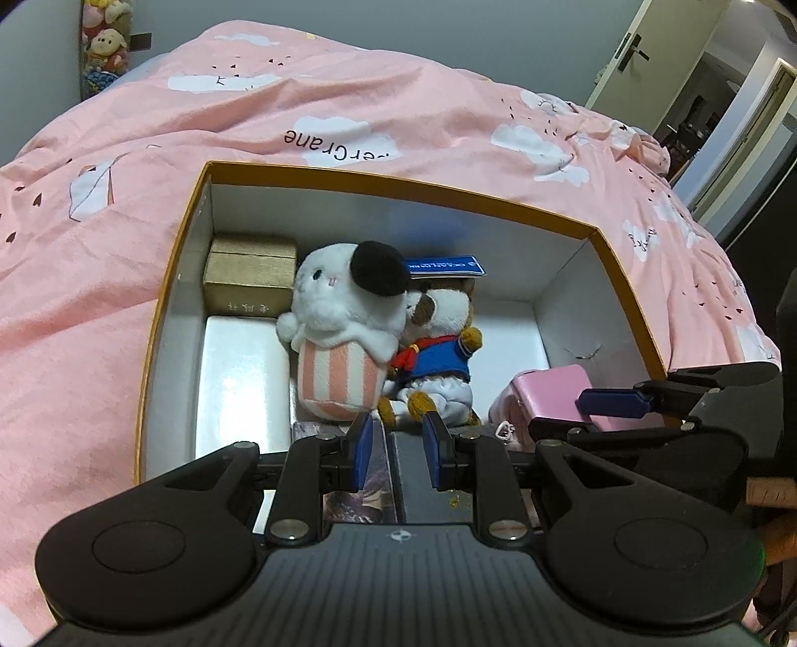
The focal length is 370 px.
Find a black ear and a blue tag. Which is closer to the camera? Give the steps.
Black ear: pixel (377, 266), depth ≈ 20.2 cm
Blue tag: pixel (447, 266), depth ≈ 24.9 cm
Depths: 20.2 < 24.9
Answer: black ear
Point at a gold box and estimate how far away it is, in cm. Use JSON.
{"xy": [247, 279], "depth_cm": 20.8}
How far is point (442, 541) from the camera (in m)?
0.058
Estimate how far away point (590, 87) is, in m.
1.468
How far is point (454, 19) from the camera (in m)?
1.269
